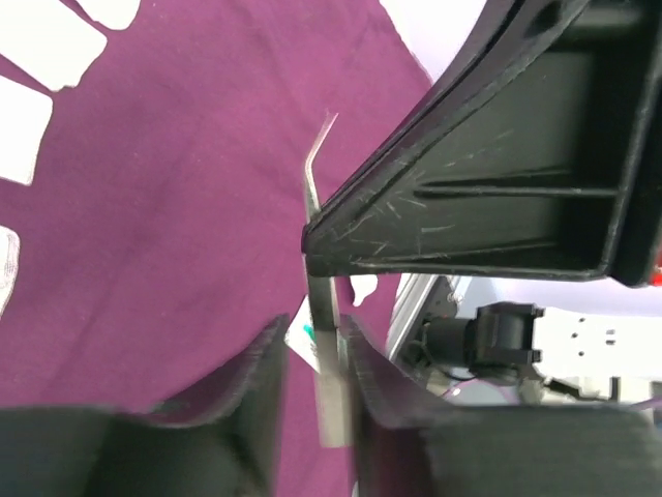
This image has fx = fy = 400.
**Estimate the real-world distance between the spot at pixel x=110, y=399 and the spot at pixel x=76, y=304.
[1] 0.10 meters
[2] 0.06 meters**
[2]

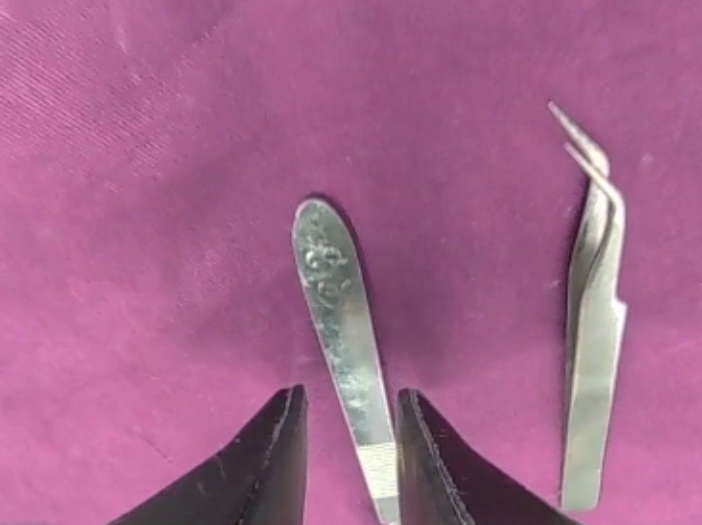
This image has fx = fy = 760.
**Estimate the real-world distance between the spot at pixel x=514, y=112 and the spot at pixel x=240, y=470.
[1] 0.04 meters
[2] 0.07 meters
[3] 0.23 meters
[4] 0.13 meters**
[2]

